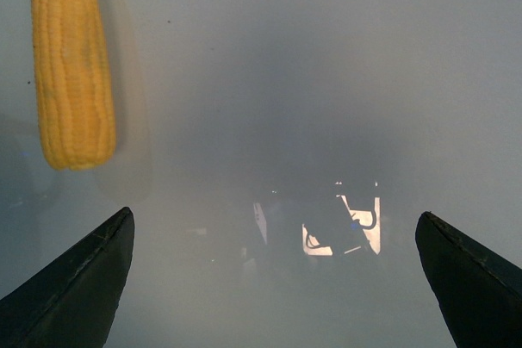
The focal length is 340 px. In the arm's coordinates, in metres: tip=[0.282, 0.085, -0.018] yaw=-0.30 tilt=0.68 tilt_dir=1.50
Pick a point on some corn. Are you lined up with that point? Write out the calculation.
Corn: pixel (72, 55)
Going straight down, the gripper lands at: (294, 203)
Offset right in the picture ≈ -0.143 m
Offset up in the picture ≈ 0.096 m
Picture right, in the arm's axes = (cos(yaw), sin(yaw)) = (cos(-0.30), sin(-0.30)) = (0.955, -0.296)
Picture up, in the arm's axes = (-sin(yaw), cos(yaw)) = (0.296, 0.955)
Move = offset right · picture right + offset up · picture up = -0.143 · (0.955, -0.296) + 0.096 · (0.296, 0.955) = (-0.108, 0.134) m
New position = tip + move = (0.282, 0.085) + (-0.108, 0.134) = (0.174, 0.219) m
Distance to move = √((-0.108)² + 0.134²) = 0.172 m
Lined up (within 0.02 m)? 0.172 ≥ 0.02, so no
